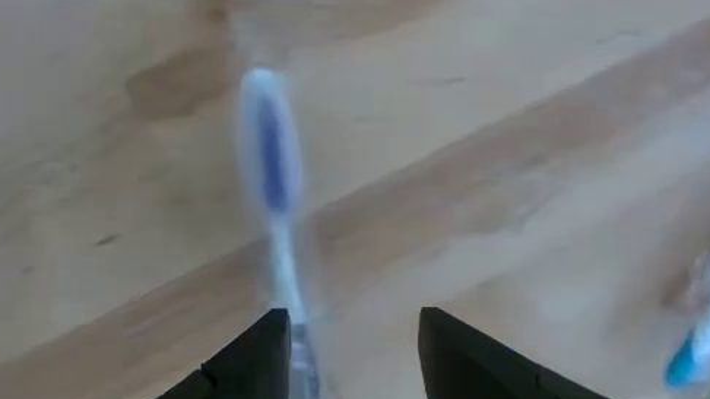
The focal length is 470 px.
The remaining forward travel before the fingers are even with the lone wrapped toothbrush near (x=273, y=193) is 1.8 centimeters.
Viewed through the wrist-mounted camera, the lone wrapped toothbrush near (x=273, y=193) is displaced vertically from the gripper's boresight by 2.6 centimeters up.
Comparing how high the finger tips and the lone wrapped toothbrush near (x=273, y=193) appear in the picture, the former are lower.
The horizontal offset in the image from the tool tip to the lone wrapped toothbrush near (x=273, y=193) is 1.9 centimeters to the left.
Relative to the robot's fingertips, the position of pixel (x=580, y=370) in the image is lower.
